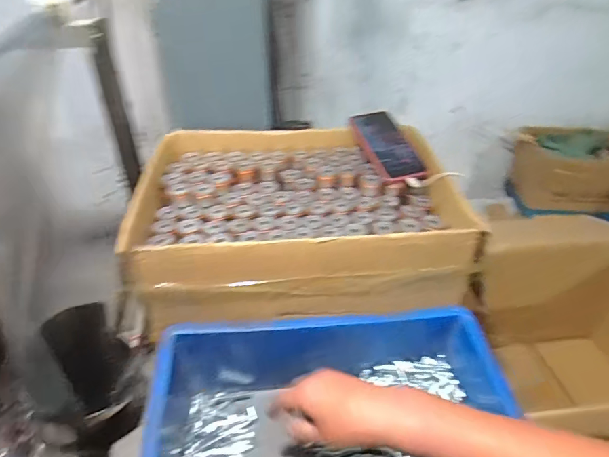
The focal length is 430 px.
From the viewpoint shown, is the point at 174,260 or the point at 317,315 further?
the point at 317,315

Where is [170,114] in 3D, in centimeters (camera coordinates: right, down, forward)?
(-22.8, -19.5, 72.7)

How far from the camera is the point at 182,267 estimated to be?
50.3cm

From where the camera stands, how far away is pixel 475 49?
1264mm

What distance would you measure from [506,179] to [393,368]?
108.5 cm

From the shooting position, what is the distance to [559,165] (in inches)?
51.64

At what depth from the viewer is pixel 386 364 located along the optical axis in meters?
0.622

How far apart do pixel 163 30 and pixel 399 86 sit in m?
0.822

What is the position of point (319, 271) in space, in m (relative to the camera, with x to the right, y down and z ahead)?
(0.019, 0.053, 0.527)

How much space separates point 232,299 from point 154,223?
0.179 meters

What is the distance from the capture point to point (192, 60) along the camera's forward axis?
2.291 ft

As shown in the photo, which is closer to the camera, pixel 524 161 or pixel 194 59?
pixel 194 59

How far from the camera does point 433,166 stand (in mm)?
713

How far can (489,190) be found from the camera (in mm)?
1493

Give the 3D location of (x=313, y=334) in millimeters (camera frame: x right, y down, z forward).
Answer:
(14, 160, 642)

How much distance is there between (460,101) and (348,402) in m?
1.176

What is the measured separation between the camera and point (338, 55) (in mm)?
1223

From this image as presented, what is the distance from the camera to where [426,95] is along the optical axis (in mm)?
1315

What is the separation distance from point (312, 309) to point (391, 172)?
26.9 cm

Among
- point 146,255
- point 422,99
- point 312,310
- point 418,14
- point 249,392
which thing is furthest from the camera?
point 422,99

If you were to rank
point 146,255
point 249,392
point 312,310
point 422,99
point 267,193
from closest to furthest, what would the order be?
point 146,255, point 312,310, point 249,392, point 267,193, point 422,99

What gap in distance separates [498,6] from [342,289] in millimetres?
1096
